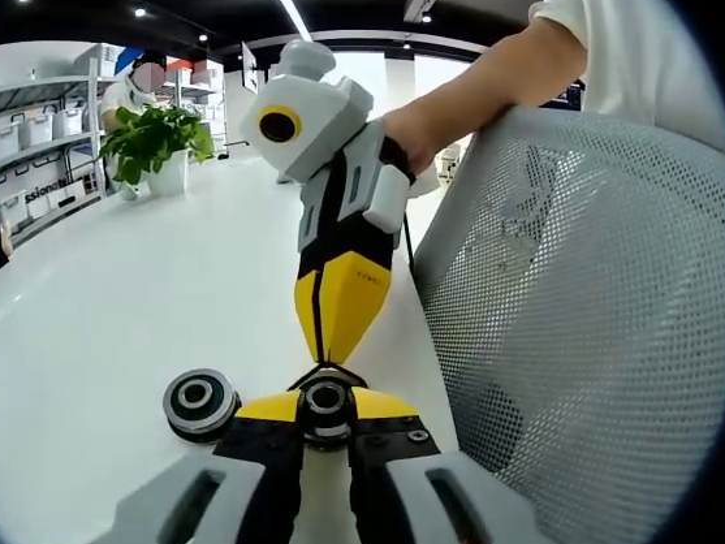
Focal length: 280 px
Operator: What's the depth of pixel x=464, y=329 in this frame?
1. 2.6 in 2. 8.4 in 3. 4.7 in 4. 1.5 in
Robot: 2
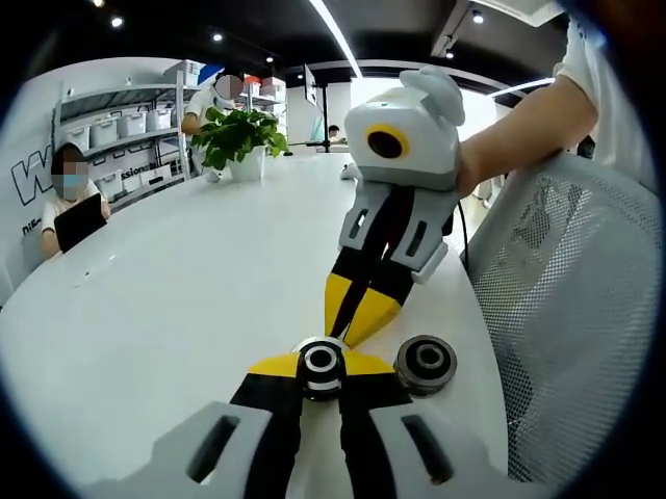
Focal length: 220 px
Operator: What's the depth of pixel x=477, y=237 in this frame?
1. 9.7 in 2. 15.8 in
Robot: 1
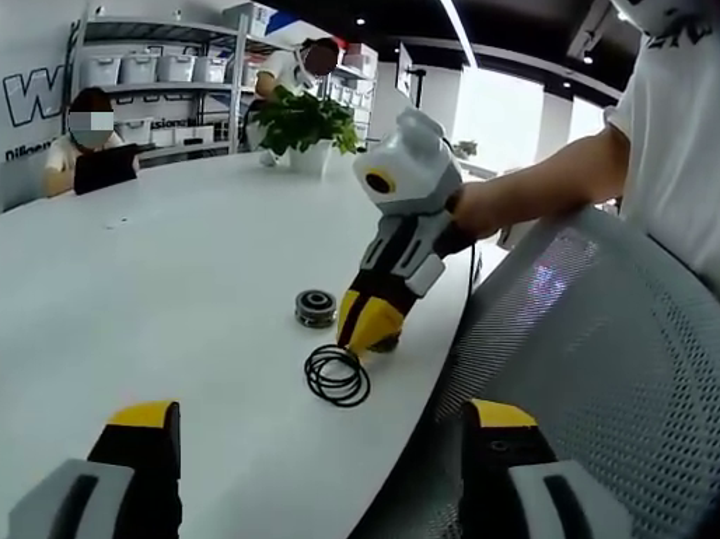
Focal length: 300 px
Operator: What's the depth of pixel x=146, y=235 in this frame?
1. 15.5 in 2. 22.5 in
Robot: 1
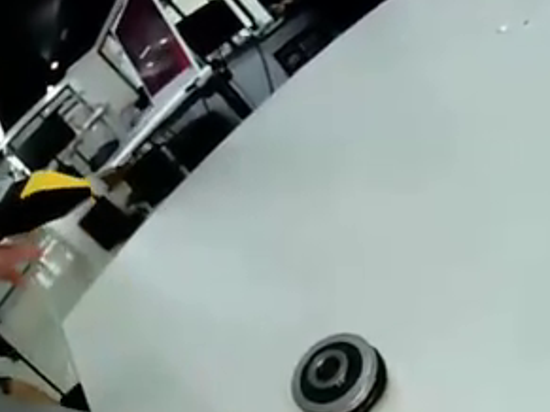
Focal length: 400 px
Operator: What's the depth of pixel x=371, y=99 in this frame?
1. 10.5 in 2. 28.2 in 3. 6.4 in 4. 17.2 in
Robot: 4
